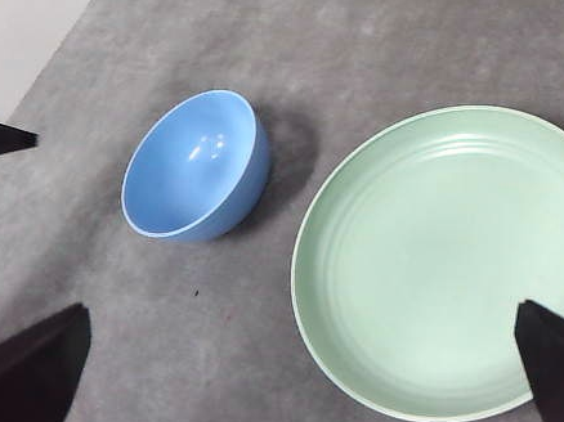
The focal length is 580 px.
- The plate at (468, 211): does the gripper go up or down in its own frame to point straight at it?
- In the tool frame, the vertical direction toward the plate at (468, 211) is down.
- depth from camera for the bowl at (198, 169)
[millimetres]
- Around 518 millimeters.
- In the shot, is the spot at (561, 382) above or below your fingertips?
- The spot at (561, 382) appears below the fingertips in the shot.
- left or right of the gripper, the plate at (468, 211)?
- Looks like right.
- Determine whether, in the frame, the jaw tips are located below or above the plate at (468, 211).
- In the frame, the jaw tips are below the plate at (468, 211).
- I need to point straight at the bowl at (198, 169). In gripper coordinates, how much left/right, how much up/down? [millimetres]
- The alignment correction needed for the bowl at (198, 169) in the gripper frame is 93 millimeters to the left and 105 millimeters down.
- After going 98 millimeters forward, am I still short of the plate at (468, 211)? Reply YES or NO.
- YES
